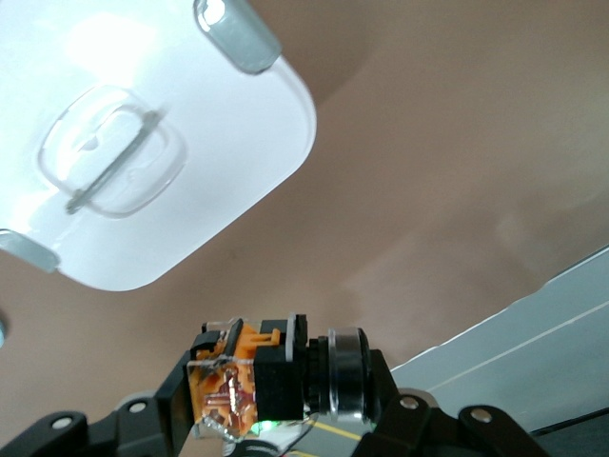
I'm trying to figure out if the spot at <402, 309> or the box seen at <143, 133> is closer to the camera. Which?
The box seen at <143, 133>.
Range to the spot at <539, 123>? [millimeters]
498 mm.
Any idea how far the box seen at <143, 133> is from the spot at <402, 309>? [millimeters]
591 mm.
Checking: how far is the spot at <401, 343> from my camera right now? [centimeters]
81.4 cm.
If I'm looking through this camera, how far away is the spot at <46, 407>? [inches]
34.8 in.
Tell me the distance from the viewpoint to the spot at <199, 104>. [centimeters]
29.8 cm.
